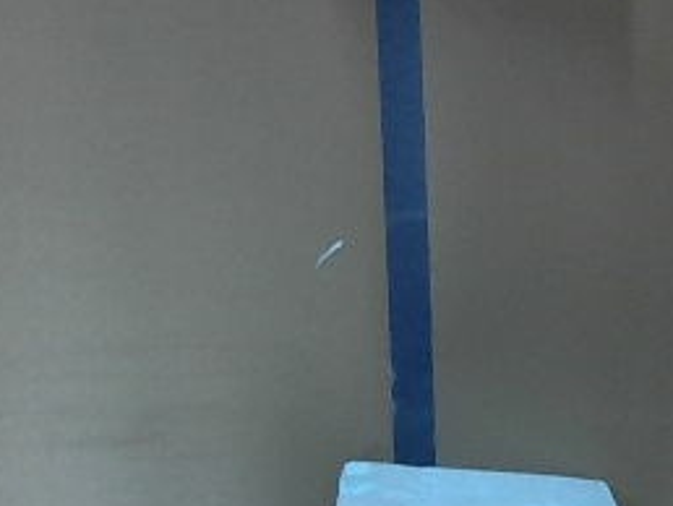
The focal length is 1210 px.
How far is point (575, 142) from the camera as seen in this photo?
27.4 centimetres

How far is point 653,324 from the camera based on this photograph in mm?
275

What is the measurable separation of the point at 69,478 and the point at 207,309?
53mm

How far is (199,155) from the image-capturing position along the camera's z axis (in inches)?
11.07

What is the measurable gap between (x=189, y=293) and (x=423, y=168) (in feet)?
0.201

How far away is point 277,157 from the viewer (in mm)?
280

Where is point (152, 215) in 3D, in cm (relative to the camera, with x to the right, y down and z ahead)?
(-4.2, -0.8, 28.3)

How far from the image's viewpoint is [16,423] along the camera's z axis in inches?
11.31

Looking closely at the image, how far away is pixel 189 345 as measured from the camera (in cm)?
28.3

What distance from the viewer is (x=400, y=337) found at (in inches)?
11.00

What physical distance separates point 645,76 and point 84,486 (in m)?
0.161

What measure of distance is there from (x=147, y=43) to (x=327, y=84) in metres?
0.042

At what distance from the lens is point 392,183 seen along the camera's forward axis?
0.278 metres

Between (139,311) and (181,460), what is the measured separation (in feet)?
0.119

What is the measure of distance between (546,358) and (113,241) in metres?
0.104

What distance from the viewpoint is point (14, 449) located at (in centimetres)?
28.8

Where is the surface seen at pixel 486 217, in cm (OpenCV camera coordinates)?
(3.4, -0.8, 27.7)

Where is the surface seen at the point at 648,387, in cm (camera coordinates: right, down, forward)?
(7.2, 3.1, 27.5)
